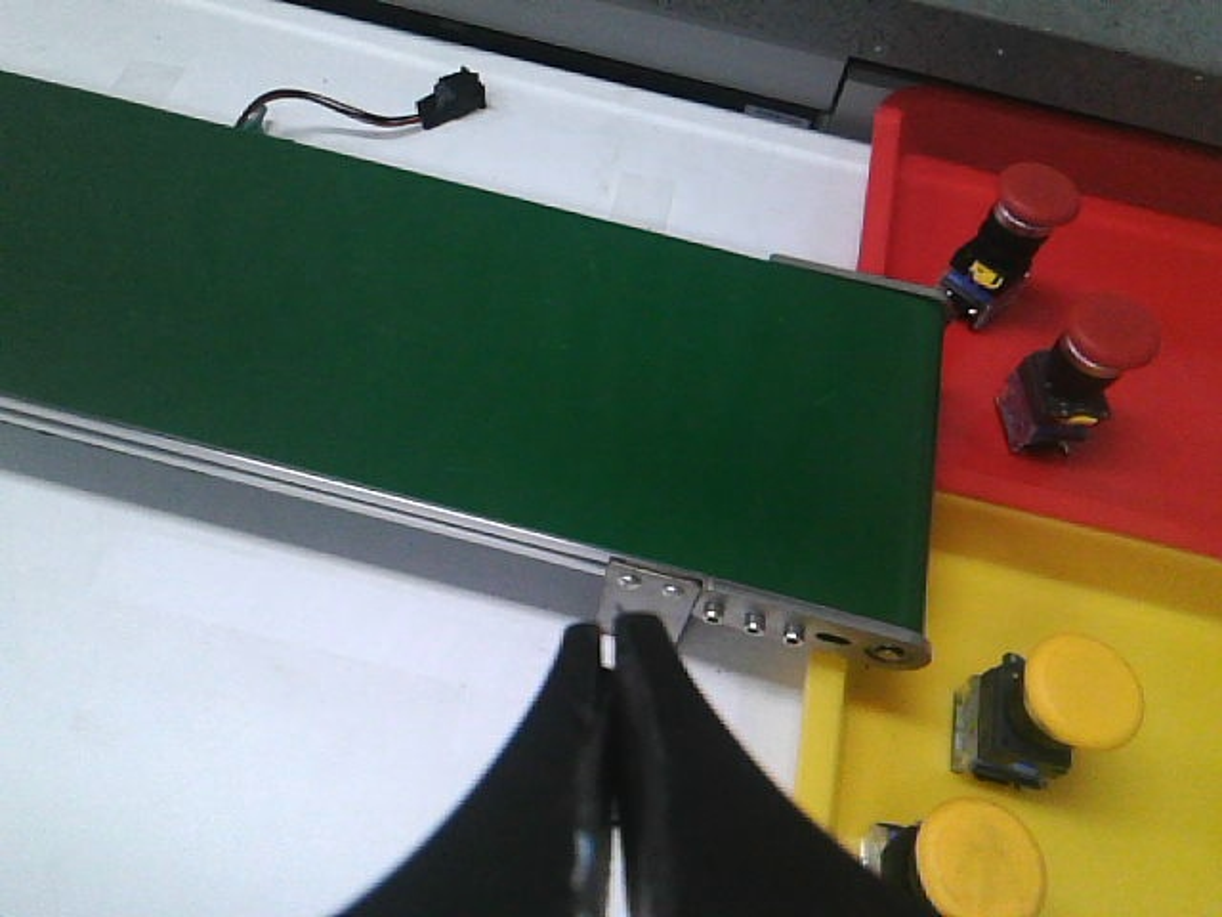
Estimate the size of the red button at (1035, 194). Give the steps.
Actual size ≈ 3.6 cm
Edges: (999, 194), (1079, 194)
Size in the image = 1079 - 999 = 80 px
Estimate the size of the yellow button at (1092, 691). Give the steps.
Actual size ≈ 3.8 cm
Edges: (1026, 691), (1140, 691)
Size in the image = 1140 - 1026 = 114 px
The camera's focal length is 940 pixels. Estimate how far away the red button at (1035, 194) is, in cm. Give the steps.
Distance = focal length · actual size / size in the image = 940 · 3.6 / 80 = 42.3 cm
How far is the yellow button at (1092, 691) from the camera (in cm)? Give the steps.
Distance = focal length · actual size / size in the image = 940 · 3.8 / 114 = 31.3 cm
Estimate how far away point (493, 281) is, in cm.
38.2
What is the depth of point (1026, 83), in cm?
48.6
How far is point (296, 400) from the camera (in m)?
0.345
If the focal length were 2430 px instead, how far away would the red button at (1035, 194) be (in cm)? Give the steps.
Distance = focal length · actual size / size in the image = 2430 · 3.6 / 80 = 109.3 cm
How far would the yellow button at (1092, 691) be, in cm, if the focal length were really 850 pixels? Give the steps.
Distance = focal length · actual size / size in the image = 850 · 3.8 / 114 = 28.3 cm
